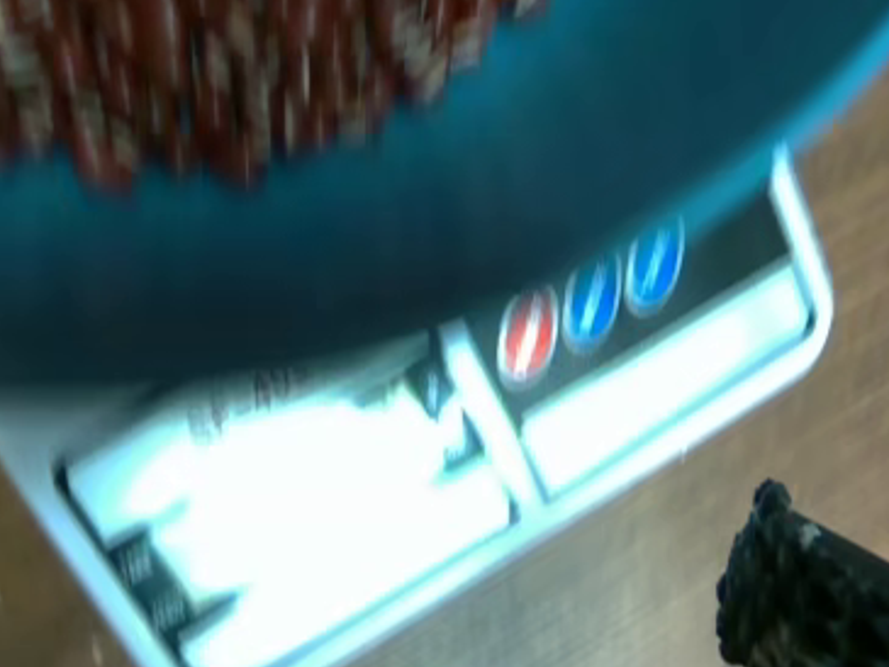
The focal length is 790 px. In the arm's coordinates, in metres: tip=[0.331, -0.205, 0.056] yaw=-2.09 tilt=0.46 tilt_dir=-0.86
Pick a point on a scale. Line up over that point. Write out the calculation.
Scale: at (276, 505)
Going straight down, the gripper lands at: (319, 442)
Offset right in the image ≈ -0.007 m
Offset up in the image ≈ -0.011 m
Image right, in the arm's axes = (cos(yaw), sin(yaw)) = (cos(-2.09), sin(-2.09)) = (-0.496, -0.868)
Image up, in the arm's axes = (-sin(yaw), cos(yaw)) = (0.868, -0.496)
Move = offset right * image right + offset up * image up = -0.007 * (-0.496, -0.868) + (-0.011) * (0.868, -0.496) = (-0.006, 0.012) m
New position = tip + move = (0.331, -0.205) + (-0.006, 0.012) = (0.325, -0.193) m
Length of the move = sqrt((-0.006)^2 + 0.012^2) = 0.013 m
Lined up before moving (within 0.02 m)? 0.013 < 0.02, so yes
